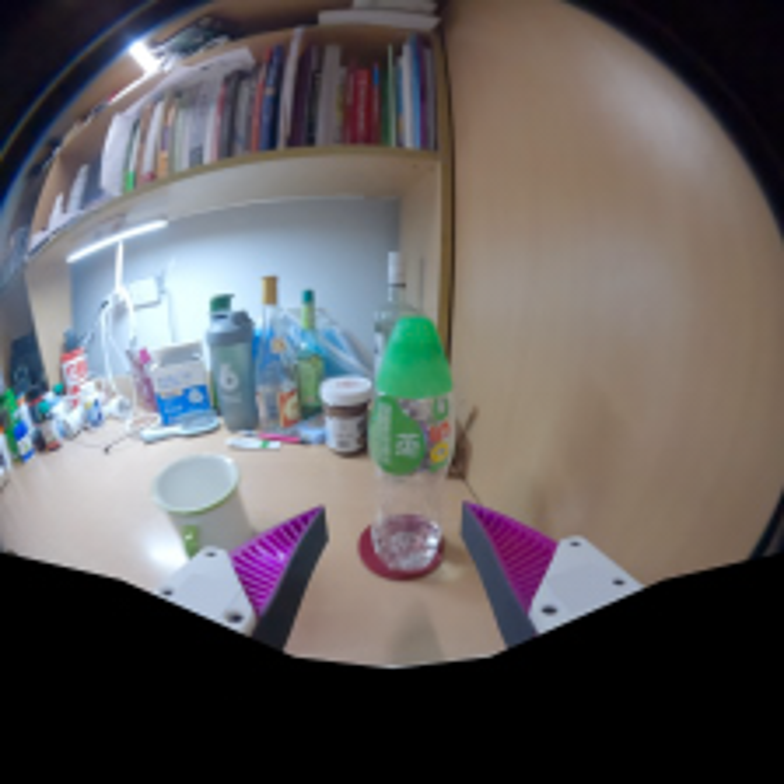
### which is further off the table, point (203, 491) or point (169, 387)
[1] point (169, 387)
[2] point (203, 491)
1

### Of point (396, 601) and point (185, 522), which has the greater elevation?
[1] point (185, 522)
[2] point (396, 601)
1

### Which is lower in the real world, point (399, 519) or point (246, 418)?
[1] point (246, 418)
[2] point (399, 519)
1

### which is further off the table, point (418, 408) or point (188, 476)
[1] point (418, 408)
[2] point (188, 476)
1

